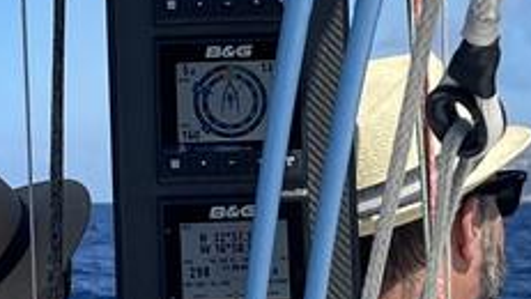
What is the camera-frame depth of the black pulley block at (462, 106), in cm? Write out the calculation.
Edge pixels: (469, 42), (460, 159)
Physical size across the view: about 9.6 cm
Size in the image = sqrt((469 - 460)^2 + (159 - 42)^2) = 117 px
Focal length: about 1870 px
Depth = focal length * physical size / size in the image = 1870 * 9.6 / 117 = 153.4 cm
